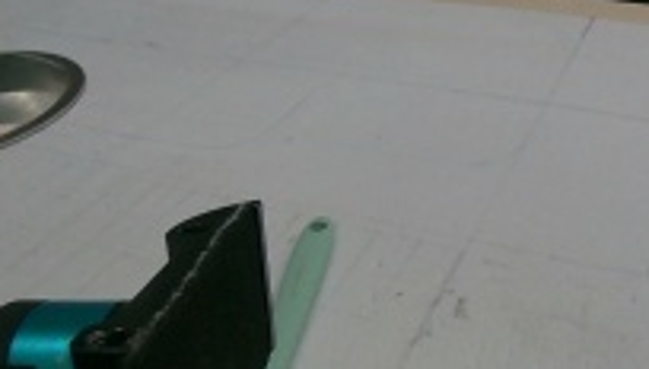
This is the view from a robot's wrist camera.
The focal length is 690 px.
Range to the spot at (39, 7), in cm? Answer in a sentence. The spot at (39, 7) has a depth from the camera of 59.0 centimetres.
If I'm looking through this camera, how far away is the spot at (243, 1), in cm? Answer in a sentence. The range from the camera to the spot at (243, 1) is 55.4 centimetres.
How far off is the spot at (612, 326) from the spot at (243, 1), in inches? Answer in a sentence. In the real scene, the spot at (243, 1) and the spot at (612, 326) are separated by 16.0 inches, point to point.
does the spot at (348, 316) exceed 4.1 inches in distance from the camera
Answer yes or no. Yes
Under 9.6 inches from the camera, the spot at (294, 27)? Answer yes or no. No
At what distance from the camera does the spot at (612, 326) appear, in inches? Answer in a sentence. The range from the camera to the spot at (612, 326) is 9.2 inches.
